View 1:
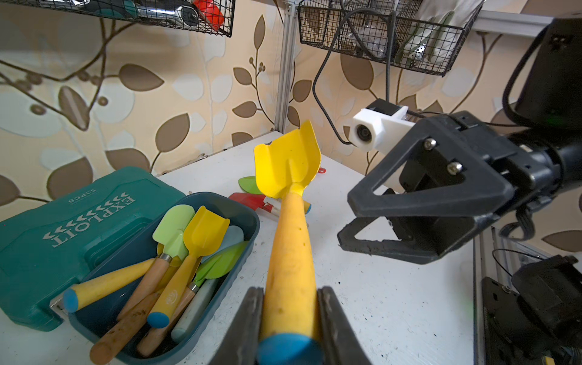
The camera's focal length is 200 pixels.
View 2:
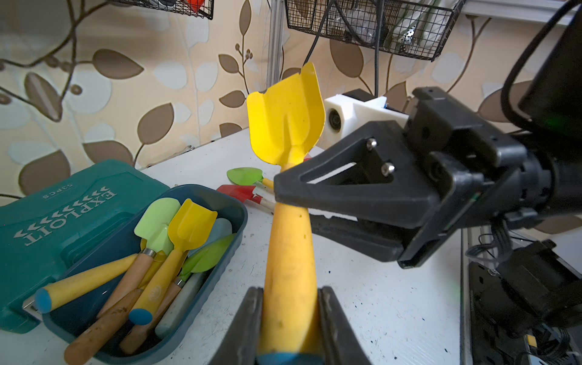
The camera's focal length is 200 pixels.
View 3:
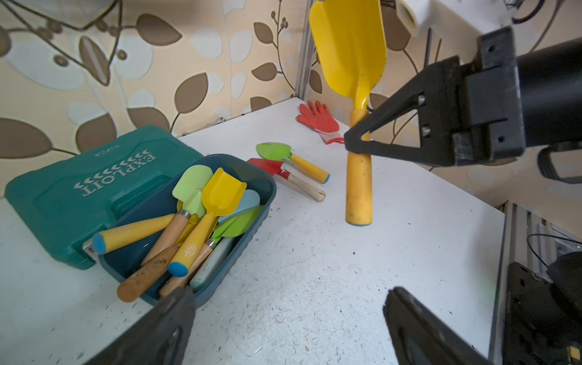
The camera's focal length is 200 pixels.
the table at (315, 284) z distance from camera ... 0.324m.
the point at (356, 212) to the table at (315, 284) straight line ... 0.189m.
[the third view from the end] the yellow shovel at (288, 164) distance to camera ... 0.186m.
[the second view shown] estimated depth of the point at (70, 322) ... 0.236m.
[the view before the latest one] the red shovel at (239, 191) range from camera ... 0.469m.
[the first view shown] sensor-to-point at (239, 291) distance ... 0.340m.
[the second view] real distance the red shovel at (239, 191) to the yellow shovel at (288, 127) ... 0.317m.
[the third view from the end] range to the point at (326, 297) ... 0.075m.
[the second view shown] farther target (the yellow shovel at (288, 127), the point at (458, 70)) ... The point at (458, 70).
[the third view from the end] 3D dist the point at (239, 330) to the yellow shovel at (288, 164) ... 0.138m.
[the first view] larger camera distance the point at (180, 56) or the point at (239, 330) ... The point at (180, 56).
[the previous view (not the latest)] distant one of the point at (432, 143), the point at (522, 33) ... The point at (522, 33).
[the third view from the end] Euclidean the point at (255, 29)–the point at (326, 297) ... 0.721m.
